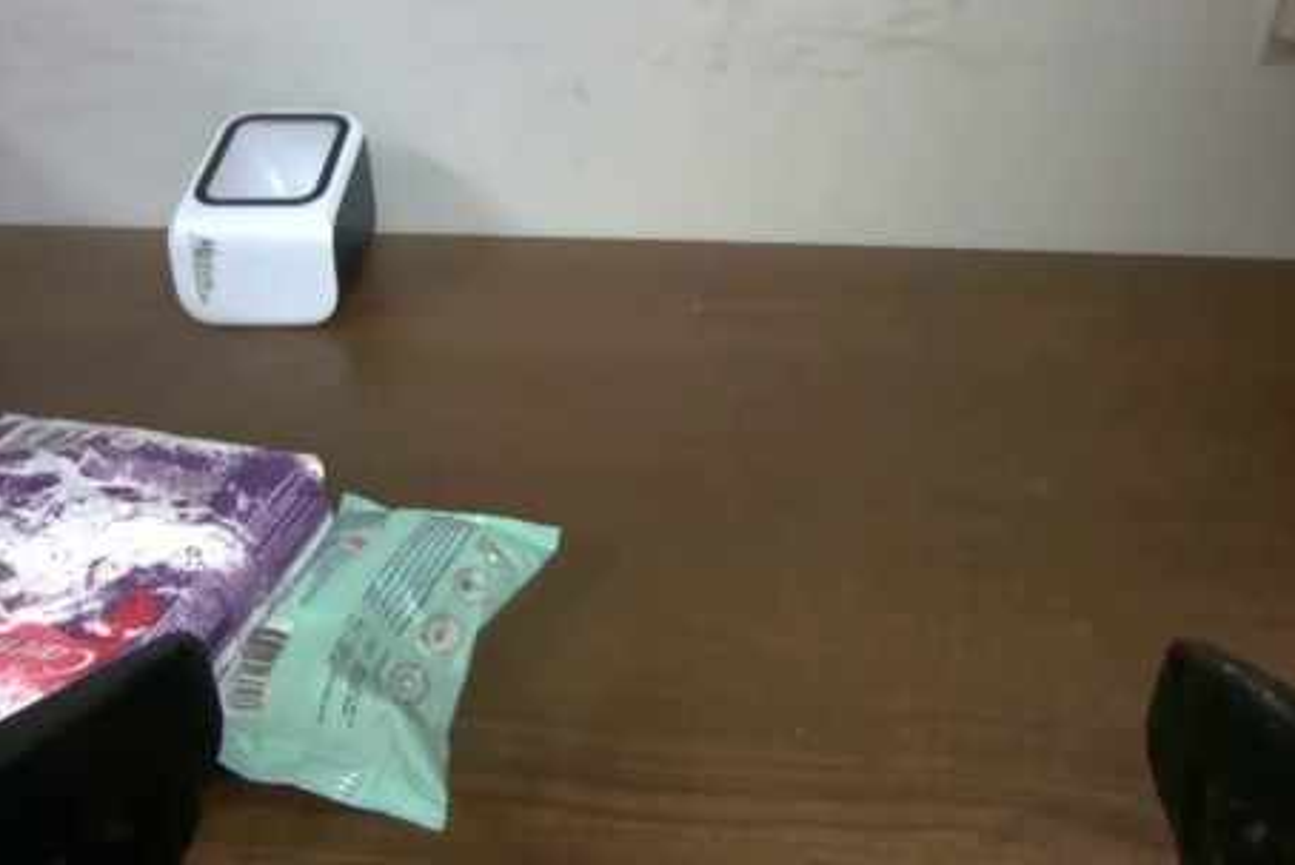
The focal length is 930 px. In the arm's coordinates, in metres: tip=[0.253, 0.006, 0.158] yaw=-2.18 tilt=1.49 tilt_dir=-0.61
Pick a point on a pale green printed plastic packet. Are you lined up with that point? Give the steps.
Pale green printed plastic packet: pixel (349, 669)
Where the gripper would land if lowered straight down: below the image
Error right in the image ≈ -0.091 m
Error up in the image ≈ 0.116 m
Image right, in the arm's axes = (cos(yaw), sin(yaw)) = (cos(-2.18), sin(-2.18)) = (-0.572, -0.820)
Image up, in the arm's axes = (-sin(yaw), cos(yaw)) = (0.820, -0.572)
Move = error right · image right + error up · image up = -0.091 · (-0.572, -0.820) + 0.116 · (0.820, -0.572) = (0.147, 0.008) m
Goal = tip + move = (0.253, 0.006) + (0.147, 0.008) = (0.400, 0.014) m
Length of the move = √(0.147² + 0.008²) = 0.147 m
Lined up (within 0.02 m)? 0.147 ≥ 0.02, so no
